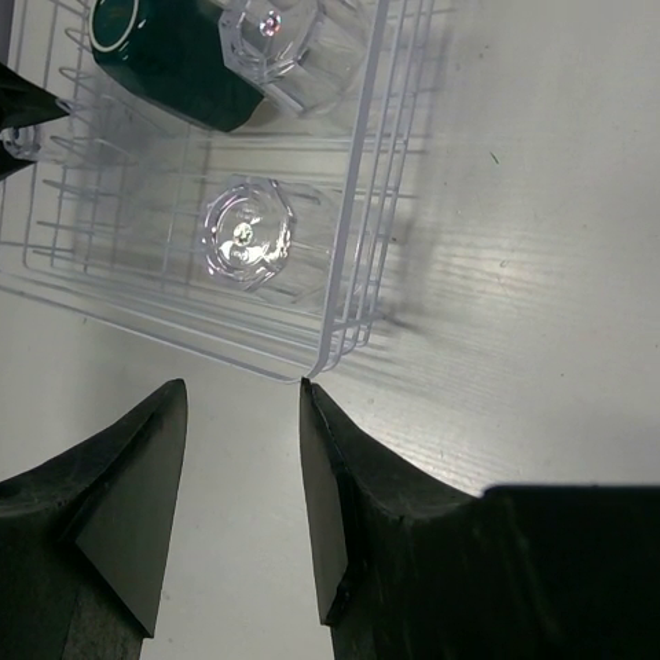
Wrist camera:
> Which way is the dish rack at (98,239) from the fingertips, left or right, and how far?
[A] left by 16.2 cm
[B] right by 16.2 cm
A
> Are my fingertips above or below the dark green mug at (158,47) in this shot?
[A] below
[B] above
A
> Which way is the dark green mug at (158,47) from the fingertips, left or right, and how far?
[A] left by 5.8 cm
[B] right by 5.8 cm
A
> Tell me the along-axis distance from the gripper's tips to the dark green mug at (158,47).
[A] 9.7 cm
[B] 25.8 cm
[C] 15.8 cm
B
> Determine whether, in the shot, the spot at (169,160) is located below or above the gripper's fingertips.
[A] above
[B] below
A
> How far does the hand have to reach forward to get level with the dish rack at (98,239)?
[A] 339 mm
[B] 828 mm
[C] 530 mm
A
